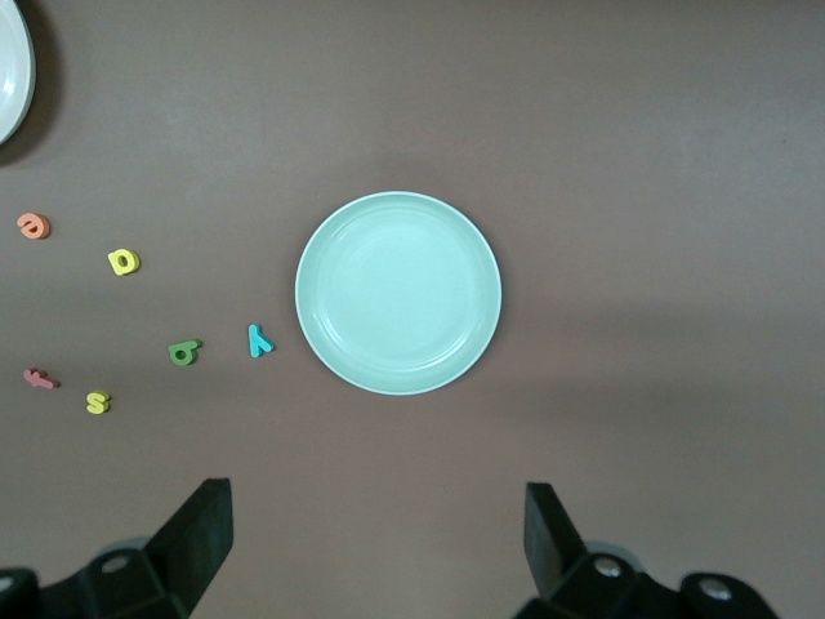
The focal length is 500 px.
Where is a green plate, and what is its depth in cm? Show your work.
Position in the image: (397, 294)
Endpoints: (295, 293), (502, 293)
Span in the image = 502 - 295 = 207 px
Physical span ≈ 19.8 cm
Distance from the camera = focal length * physical span / span in the image = 500 * 19.8 / 207 = 47.8 cm
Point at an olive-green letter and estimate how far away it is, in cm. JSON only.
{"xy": [184, 351], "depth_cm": 52.2}
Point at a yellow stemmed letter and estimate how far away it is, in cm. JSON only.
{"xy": [124, 262], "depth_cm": 51.2}
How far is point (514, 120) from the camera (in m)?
0.464
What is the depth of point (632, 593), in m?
0.097
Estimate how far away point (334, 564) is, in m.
0.577
